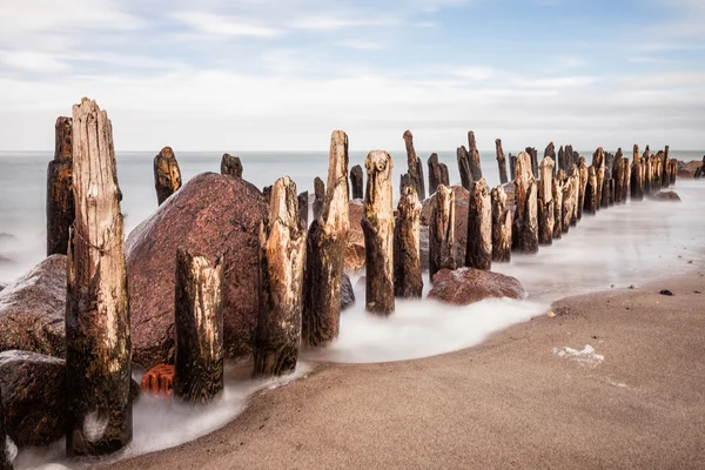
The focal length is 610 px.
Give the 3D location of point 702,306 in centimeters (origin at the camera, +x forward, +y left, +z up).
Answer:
(594, -340, -69)

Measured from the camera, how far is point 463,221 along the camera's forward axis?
10.3m

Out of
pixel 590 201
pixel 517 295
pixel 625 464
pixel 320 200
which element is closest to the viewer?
pixel 625 464

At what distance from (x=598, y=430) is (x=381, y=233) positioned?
2.74 metres

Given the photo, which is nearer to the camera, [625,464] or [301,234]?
[625,464]

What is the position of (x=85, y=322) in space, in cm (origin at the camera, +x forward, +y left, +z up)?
(330, 144, -47)

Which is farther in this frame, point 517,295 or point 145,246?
point 517,295

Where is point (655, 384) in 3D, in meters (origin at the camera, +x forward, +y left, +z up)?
(4.07, -2.01, -1.00)

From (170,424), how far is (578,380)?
106 inches

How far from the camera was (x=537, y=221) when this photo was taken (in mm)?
10656

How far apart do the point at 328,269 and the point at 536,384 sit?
1.83 metres

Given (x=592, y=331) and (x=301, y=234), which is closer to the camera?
(x=301, y=234)

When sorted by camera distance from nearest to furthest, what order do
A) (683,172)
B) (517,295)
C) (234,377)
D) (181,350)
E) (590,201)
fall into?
(181,350) → (234,377) → (517,295) → (590,201) → (683,172)

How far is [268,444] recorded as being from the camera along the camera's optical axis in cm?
334

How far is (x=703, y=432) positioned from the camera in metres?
3.36

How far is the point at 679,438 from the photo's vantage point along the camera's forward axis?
331cm

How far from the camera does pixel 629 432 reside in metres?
3.38

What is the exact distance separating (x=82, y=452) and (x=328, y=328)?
2216mm

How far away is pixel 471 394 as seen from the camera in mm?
3918

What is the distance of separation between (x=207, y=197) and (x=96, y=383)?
89.5 inches

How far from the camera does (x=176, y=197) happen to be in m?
5.43

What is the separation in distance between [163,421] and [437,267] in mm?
4267

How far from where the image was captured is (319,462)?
10.4ft
